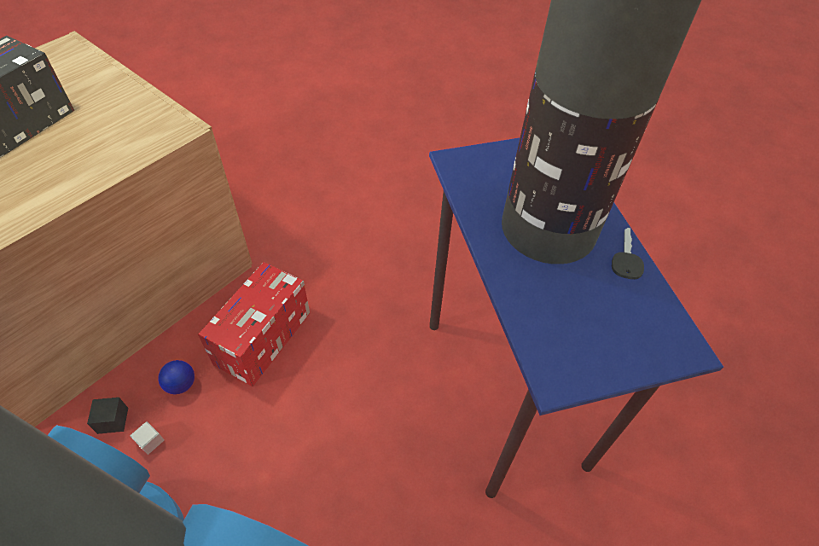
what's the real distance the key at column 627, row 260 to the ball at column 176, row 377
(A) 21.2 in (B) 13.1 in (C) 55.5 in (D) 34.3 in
(A)

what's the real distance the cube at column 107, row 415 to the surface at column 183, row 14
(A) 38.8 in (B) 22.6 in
(A)

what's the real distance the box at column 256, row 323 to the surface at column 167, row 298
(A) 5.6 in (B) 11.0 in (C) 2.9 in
(A)

